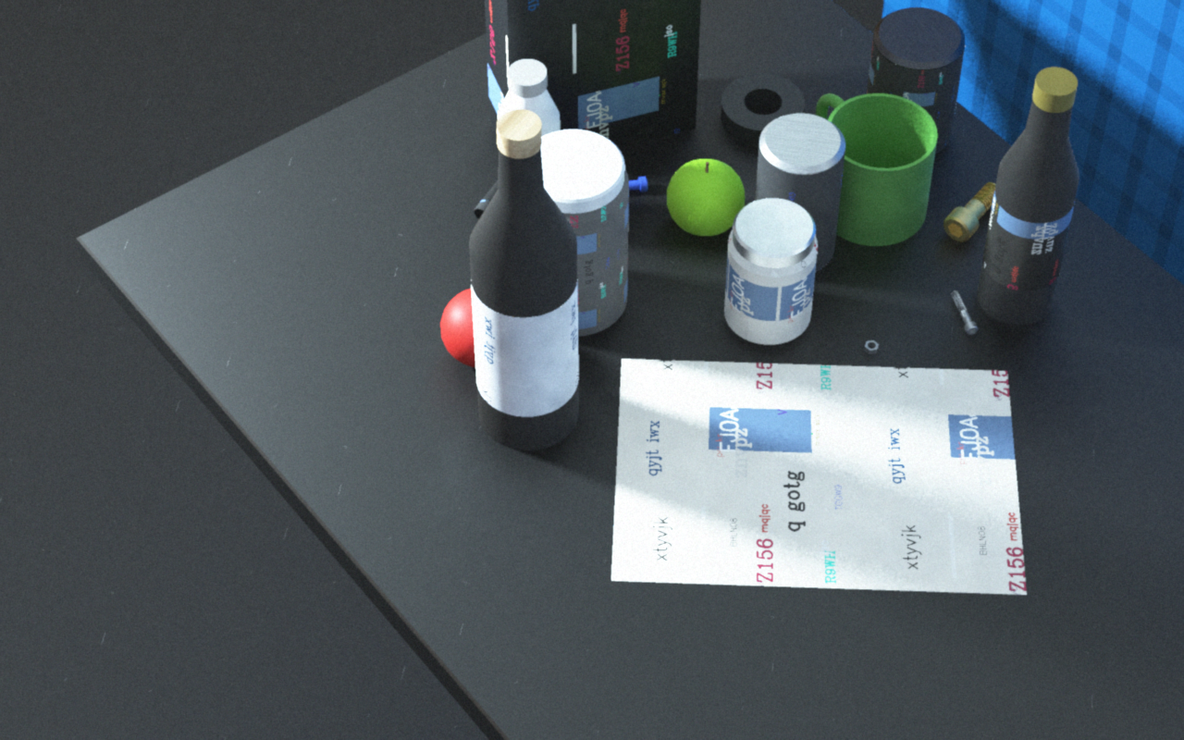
- How far off is the bottle at column 1032, row 208 from whoever took this picture?
- 6.0 ft
- Depth reading at the can at column 805, row 171?
- 6.1 ft
- does the camera sit more than 10 ft from the bolt at column 969, row 215
Answer yes or no.
- No
- Is pixel column 371, row 547 or is pixel column 419, row 47 the farther one from the camera?
- Pixel column 419, row 47
